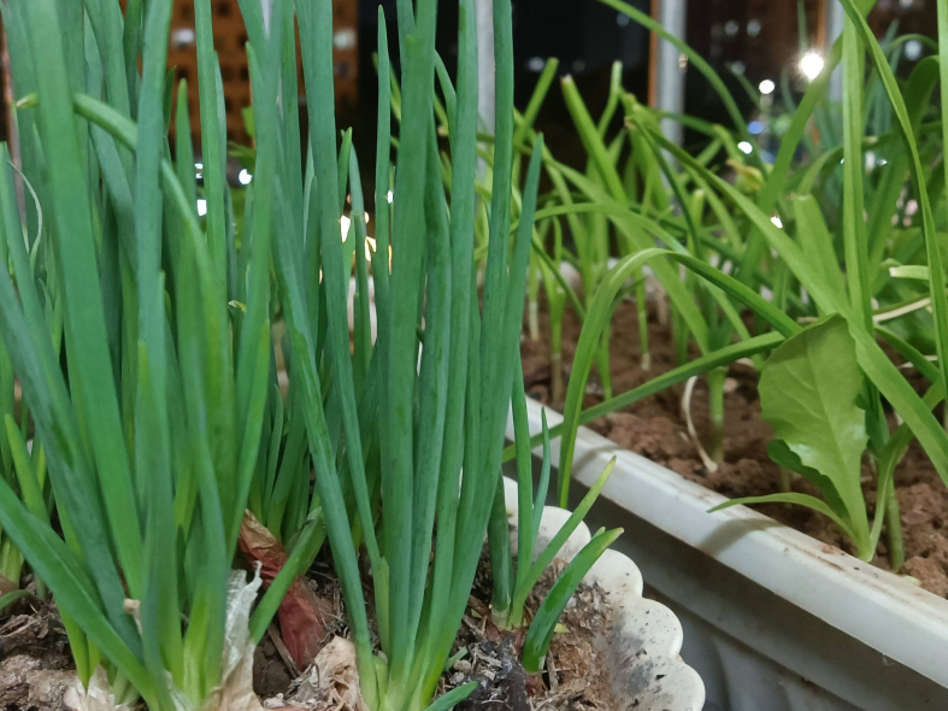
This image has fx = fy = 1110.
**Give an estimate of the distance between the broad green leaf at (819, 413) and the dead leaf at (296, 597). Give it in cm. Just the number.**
17.2

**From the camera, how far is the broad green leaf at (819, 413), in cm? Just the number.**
33.7

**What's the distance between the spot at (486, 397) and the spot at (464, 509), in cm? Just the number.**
2.7

